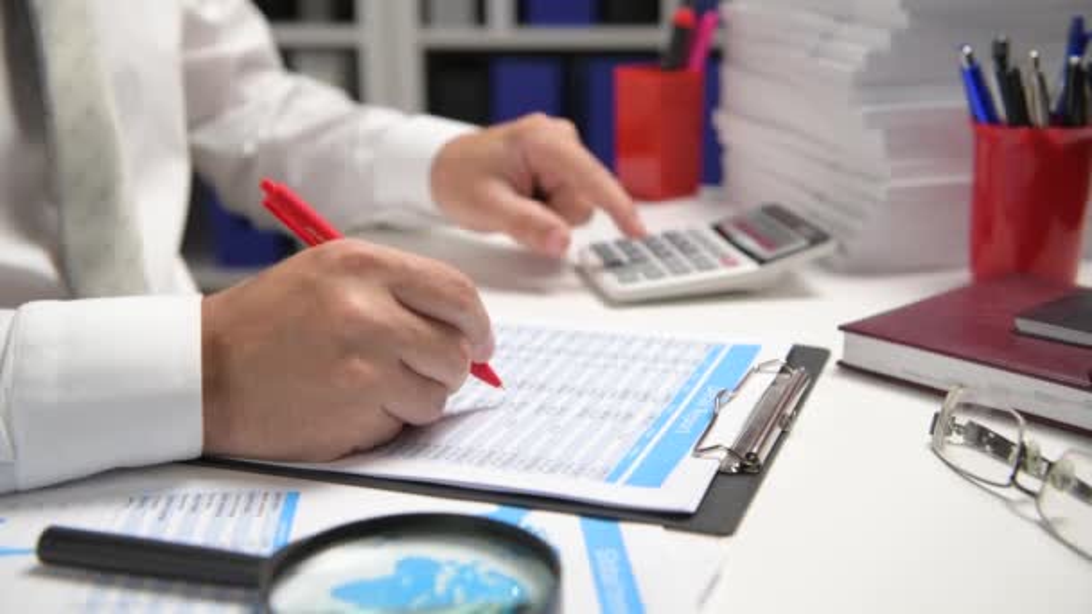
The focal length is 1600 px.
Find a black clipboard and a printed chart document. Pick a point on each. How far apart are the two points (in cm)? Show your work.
Black clipboard: at (713, 501), depth ≈ 67.0 cm
Printed chart document: at (584, 419), depth ≈ 73.3 cm
Offset across the image ≈ 6.1 cm
Depth offset = 73.3 - 67.0 = 6.3 cm
Total distance = √(offset across the image² + depth offset²) = √(6.1² + 6.3²) = 8.8 cm
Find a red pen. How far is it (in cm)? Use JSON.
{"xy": [324, 234], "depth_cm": 78.1}
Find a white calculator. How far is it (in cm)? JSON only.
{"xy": [706, 255], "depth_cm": 95.3}
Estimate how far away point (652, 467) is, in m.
0.69
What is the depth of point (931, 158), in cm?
96.7
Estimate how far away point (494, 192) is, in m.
1.01
